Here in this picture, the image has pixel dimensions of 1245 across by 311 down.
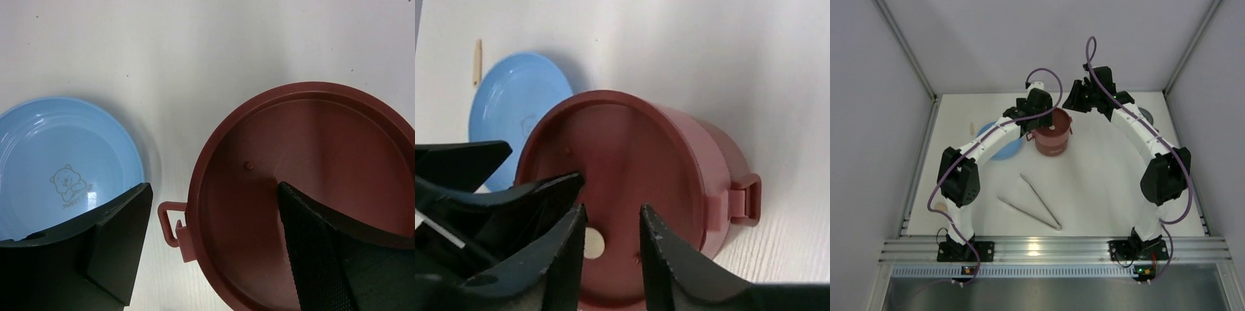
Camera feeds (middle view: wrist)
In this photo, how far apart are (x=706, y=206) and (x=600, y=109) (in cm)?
9.3

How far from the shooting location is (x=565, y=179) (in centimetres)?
21.9

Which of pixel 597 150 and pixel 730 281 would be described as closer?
pixel 730 281

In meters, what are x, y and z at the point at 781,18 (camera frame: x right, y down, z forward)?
(0.146, -0.126, 0.326)

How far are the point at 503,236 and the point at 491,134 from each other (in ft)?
1.172

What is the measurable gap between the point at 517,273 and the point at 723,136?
0.289 meters

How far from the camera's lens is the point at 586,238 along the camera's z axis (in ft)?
0.763

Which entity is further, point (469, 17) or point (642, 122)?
point (469, 17)

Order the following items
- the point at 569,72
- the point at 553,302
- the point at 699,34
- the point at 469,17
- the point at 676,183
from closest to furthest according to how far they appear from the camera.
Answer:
the point at 553,302 < the point at 676,183 < the point at 699,34 < the point at 569,72 < the point at 469,17

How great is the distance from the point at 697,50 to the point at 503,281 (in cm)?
33.9

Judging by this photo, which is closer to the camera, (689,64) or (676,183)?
(676,183)

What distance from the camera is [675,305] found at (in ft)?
0.204

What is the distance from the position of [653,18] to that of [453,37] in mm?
361

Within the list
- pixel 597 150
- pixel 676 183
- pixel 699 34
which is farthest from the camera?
pixel 699 34

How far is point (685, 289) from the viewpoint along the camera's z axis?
0.215ft

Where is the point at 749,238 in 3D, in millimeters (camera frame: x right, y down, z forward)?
(121, 80, 337)

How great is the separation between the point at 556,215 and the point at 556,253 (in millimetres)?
131

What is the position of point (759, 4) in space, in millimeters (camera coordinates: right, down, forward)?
(129, -143, 336)

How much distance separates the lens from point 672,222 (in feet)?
0.692

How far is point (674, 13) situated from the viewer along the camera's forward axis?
0.379m

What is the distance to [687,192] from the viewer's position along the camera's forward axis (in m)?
0.204

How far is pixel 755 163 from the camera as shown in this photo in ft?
1.102

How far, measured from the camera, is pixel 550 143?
0.255 metres
